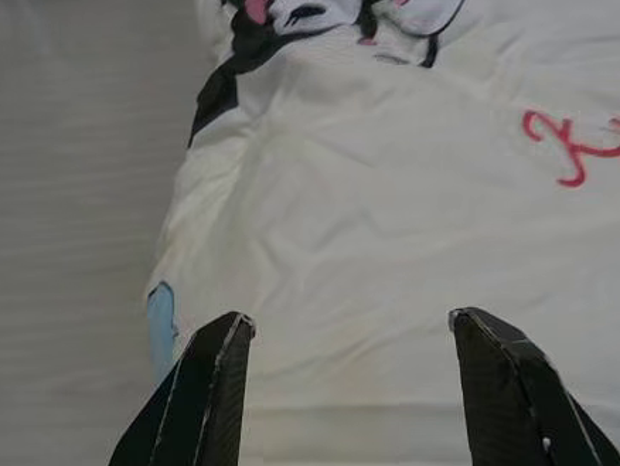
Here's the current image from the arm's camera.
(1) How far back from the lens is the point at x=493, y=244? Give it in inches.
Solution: It's about 9.4 in away.
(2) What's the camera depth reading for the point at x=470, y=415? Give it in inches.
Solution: The camera is 4.0 in from the point at x=470, y=415.
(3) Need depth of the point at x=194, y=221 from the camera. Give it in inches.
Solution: The point at x=194, y=221 sits about 13.5 in away.
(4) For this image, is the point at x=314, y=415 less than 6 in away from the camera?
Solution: no
